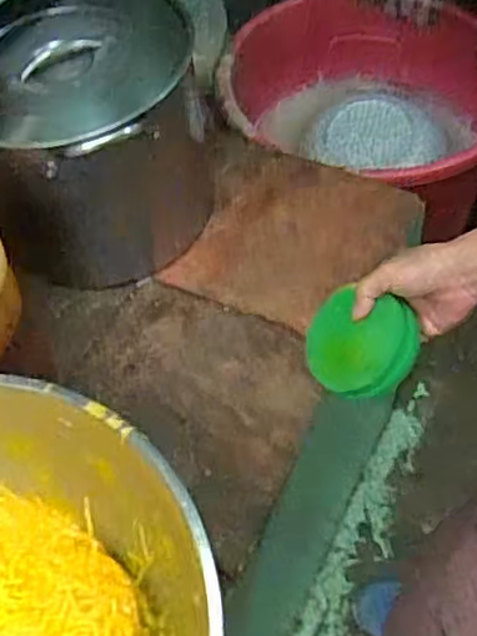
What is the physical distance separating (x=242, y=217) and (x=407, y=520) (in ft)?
2.308

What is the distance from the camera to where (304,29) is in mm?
1331

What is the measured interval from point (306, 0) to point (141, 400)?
2.649ft

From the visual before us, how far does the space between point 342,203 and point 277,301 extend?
0.164 metres

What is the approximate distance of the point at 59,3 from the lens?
0.905 metres

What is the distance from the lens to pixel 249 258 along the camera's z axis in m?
0.991

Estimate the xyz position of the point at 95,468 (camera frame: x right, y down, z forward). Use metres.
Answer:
(-0.127, 0.134, 0.699)

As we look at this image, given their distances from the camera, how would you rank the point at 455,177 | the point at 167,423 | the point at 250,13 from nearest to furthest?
the point at 167,423
the point at 455,177
the point at 250,13

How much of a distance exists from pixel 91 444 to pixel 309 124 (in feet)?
3.181

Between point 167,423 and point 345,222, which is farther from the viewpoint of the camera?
point 345,222

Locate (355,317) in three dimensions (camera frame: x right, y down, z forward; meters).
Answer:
(0.104, -0.001, 0.667)

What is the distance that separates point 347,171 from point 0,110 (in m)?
0.480

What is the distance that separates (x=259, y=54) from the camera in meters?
1.319

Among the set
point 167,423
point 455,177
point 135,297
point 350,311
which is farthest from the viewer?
point 455,177

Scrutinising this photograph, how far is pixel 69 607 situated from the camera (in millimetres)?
670

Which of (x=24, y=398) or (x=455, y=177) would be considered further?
(x=455, y=177)

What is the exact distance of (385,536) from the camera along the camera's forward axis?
1375 millimetres

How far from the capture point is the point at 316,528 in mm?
1367

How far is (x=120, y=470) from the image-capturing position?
67.8cm

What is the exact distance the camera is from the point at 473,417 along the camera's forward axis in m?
1.453

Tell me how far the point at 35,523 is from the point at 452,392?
37.08 inches

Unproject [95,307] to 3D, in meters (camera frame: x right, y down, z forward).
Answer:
(-0.174, -0.014, 0.939)

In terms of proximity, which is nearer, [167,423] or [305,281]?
[167,423]
